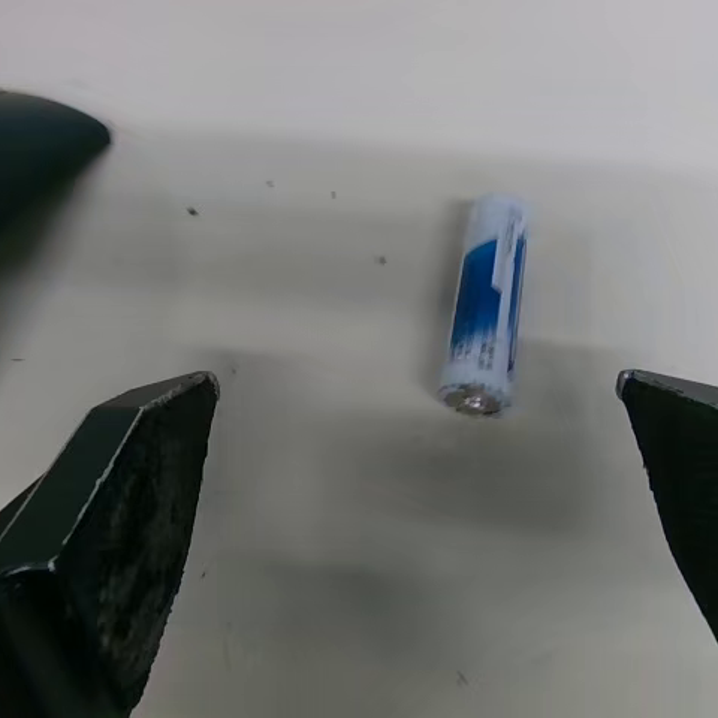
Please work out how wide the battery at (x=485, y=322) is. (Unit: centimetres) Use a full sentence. The breadth of the battery at (x=485, y=322) is about 1.2 cm.
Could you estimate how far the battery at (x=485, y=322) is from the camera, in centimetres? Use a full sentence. From the viewpoint of this photo, the battery at (x=485, y=322) is 10.7 cm away.
